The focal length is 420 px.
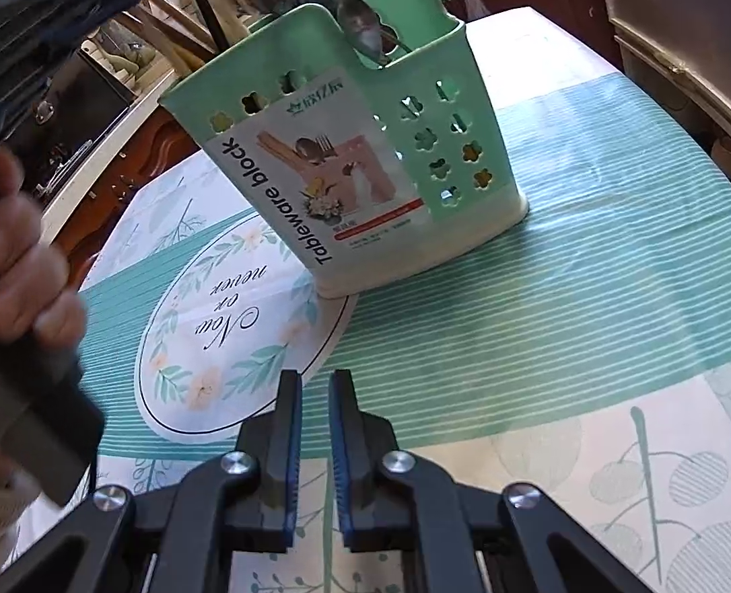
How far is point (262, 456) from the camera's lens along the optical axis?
0.285 ft

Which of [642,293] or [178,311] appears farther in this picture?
[178,311]

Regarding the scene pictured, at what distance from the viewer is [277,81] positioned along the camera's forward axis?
14.0 cm

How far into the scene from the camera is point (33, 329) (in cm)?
9.0

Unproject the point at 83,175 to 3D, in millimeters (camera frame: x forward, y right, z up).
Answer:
(591, -502, 215)

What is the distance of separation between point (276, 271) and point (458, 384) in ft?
0.52

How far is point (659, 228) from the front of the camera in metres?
0.16

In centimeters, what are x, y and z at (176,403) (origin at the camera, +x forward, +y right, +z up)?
(24.6, -12.3, -7.2)

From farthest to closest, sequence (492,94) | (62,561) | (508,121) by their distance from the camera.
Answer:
(492,94)
(508,121)
(62,561)

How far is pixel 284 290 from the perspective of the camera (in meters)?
0.26

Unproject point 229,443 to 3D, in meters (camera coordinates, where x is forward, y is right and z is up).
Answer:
(0.206, -0.072, -0.081)

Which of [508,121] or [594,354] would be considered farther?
[508,121]

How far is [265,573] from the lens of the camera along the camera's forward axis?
15.0 centimetres

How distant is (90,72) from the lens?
2.422 ft

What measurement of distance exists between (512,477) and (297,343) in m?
0.14

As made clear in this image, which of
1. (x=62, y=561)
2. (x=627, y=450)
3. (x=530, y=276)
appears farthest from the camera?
(x=530, y=276)

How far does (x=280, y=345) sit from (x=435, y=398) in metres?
0.10

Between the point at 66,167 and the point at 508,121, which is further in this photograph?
the point at 66,167

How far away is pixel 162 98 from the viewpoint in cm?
14.2

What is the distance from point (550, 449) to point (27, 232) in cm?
18.9

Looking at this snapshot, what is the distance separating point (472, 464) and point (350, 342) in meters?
0.09

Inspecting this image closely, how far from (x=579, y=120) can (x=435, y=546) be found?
10.61 inches

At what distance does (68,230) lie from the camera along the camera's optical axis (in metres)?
0.56
